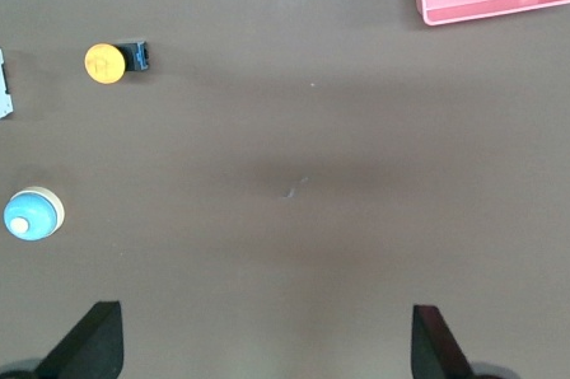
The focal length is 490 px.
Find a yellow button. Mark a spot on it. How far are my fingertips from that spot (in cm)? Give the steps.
Where the fingertips would meet: pixel (272, 317), depth ≈ 16.4 cm
Yellow button: pixel (104, 62), depth ≈ 47.6 cm
Ahead = object depth - fingertip depth = 47.6 - 16.4 = 31.2 cm
Right of the fingertips ≈ -18.3 cm
Down from the fingertips ≈ -13.3 cm
Straight-line distance = √(ahead² + right² + down²) = √(31.2² + (-18.3)² + (-13.3)²) = 38.5 cm
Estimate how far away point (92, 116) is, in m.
0.57
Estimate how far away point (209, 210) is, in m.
0.60
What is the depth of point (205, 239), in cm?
61.3
